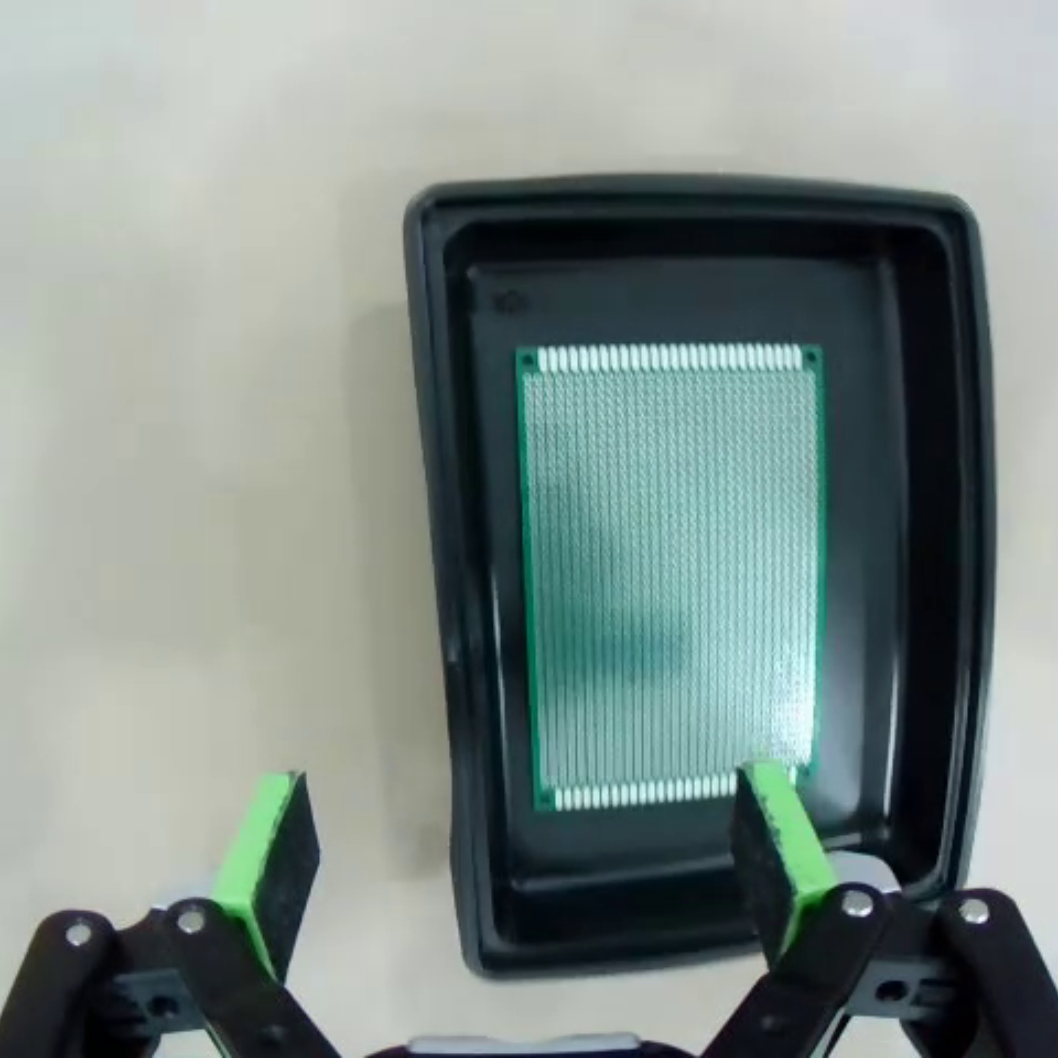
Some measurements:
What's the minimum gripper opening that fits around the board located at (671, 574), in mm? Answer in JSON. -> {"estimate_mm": 80}
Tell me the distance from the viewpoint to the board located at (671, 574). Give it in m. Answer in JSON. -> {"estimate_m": 0.20}
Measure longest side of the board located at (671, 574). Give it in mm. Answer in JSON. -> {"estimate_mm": 123}
